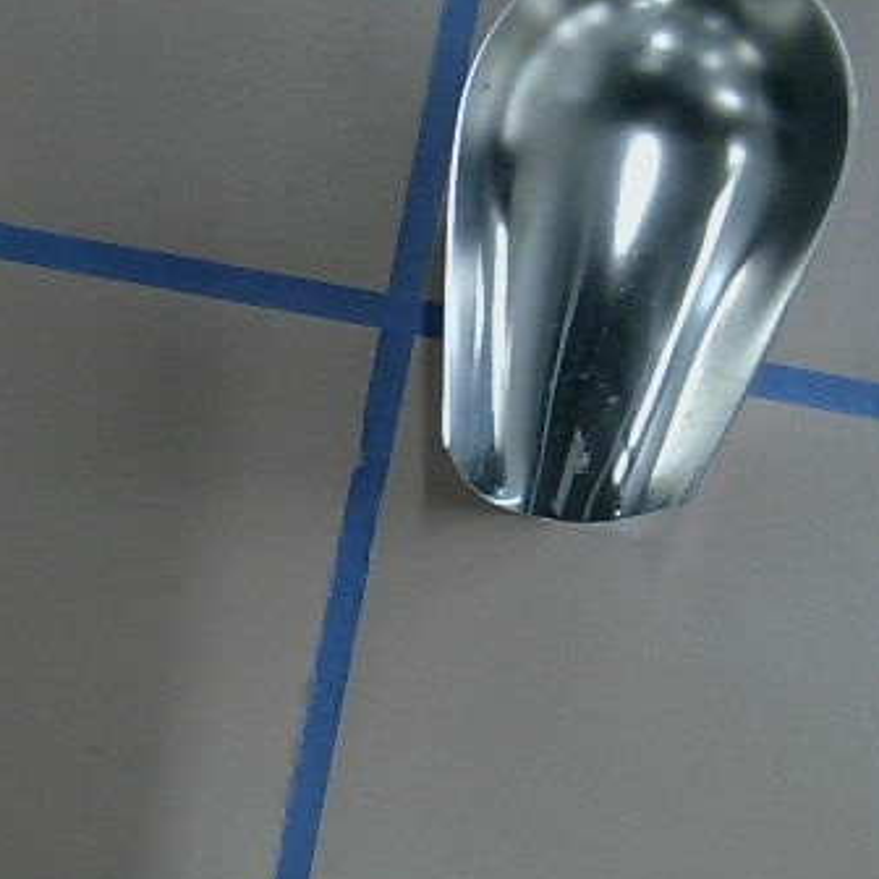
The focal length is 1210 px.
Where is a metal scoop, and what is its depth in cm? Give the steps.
Pixel: (660, 98)
Endpoints: (452, 195), (807, 261)
Size in the image = sqrt((807 - 452)^2 + (261 - 195)^2) = 361 px
Actual size: about 9.2 cm
Depth = focal length * actual size / size in the image = 1210 * 9.2 / 361 = 30.8 cm
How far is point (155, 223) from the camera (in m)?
0.344
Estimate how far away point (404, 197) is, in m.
0.342
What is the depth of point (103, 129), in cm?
34.4
